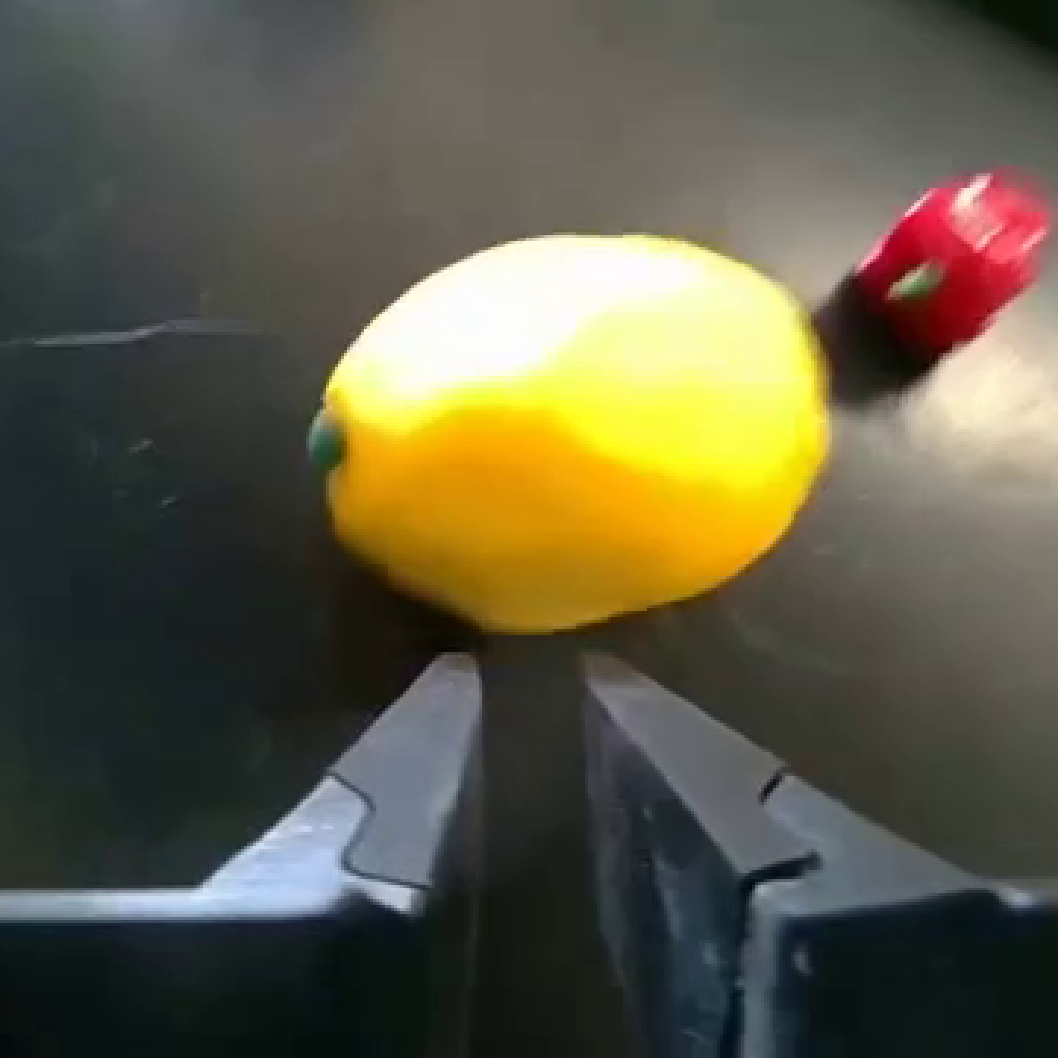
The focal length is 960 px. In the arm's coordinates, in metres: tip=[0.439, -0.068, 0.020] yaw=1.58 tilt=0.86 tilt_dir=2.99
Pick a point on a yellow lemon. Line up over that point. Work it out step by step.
Yellow lemon: at (568, 427)
Going straight down, the gripper lands at: (494, 755)
Gap right in the image ≈ -0.001 m
Gap up in the image ≈ 0.025 m
Image right, in the arm's axes = (cos(yaw), sin(yaw)) = (cos(1.58), sin(1.58)) = (-0.009, 1.000)
Image up, in the arm's axes = (-sin(yaw), cos(yaw)) = (-1.000, -0.009)
Move = gap right × image right + gap up × image up = -0.001 × (-0.009, 1.000) + 0.025 × (-1.000, -0.009) = (-0.025, -0.001) m
New position = tip + move = (0.439, -0.068) + (-0.025, -0.001) = (0.414, -0.069) m
Length of the move = √((-0.025)² + (-0.001)²) = 0.025 m
Lined up already (within 0.02 m)? 0.025 ≥ 0.02, so no
